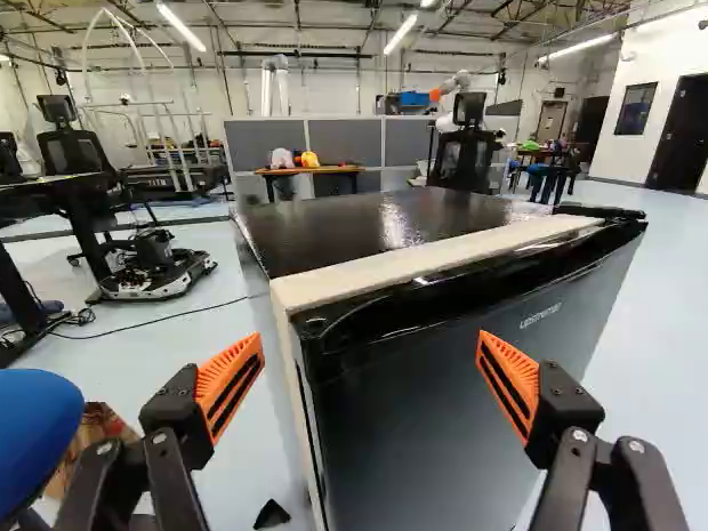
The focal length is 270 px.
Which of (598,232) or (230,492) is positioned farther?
(230,492)

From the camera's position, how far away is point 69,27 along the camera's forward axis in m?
4.731

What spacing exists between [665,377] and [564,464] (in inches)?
63.65

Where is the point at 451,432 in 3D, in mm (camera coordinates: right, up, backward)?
(94, -160, -250)

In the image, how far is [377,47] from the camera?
6.164 metres

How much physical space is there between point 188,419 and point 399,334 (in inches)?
4.56

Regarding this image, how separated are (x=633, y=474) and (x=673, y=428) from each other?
134.8 cm

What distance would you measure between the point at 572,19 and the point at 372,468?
8980mm

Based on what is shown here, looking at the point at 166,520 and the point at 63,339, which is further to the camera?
the point at 63,339

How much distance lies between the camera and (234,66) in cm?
563.3

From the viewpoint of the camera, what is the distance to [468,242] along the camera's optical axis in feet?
0.888

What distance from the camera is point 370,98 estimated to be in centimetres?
654.5

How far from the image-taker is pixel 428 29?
5918mm

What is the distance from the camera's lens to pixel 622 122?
524.4cm

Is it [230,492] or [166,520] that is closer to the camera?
[166,520]

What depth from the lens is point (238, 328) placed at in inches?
58.40

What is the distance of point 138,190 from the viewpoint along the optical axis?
4330mm

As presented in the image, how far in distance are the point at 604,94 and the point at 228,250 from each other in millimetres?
8176

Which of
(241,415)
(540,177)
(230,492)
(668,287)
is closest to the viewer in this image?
(230,492)

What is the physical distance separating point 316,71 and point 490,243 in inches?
285.06

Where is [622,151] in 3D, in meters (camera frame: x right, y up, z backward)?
(5.504, 2.344, -5.303)

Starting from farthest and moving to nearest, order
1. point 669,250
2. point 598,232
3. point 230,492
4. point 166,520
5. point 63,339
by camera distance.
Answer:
point 669,250
point 63,339
point 230,492
point 598,232
point 166,520

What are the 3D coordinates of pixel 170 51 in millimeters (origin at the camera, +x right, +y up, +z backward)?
(-3391, 3956, -5290)
